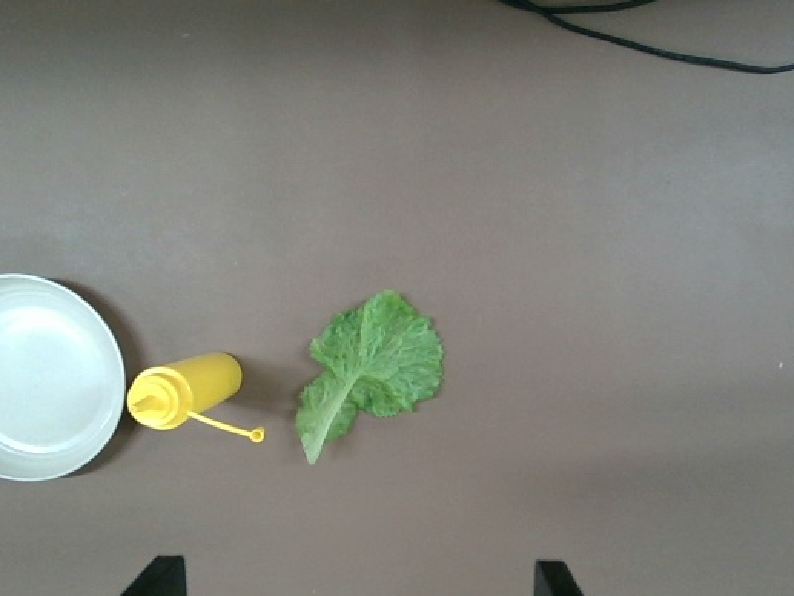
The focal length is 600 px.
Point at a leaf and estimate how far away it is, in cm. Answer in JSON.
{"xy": [381, 354], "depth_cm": 55.8}
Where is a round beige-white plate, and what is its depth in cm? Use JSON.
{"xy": [20, 366], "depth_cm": 57.5}
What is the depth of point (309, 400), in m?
0.568
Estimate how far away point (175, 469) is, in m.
0.591
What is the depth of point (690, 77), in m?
0.544
